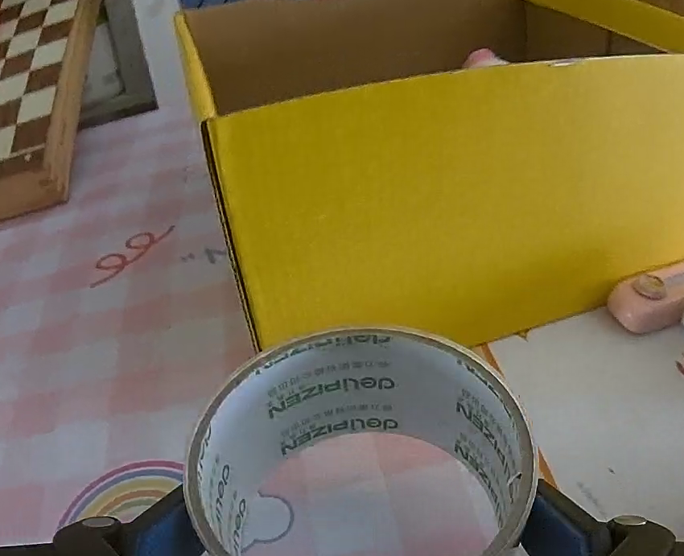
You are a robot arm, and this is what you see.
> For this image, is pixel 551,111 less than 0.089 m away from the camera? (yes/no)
no
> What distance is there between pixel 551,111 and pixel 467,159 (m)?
0.033 m
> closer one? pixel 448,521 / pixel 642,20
pixel 448,521
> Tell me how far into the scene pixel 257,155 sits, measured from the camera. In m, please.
0.167 m
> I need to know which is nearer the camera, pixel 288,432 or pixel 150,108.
pixel 288,432
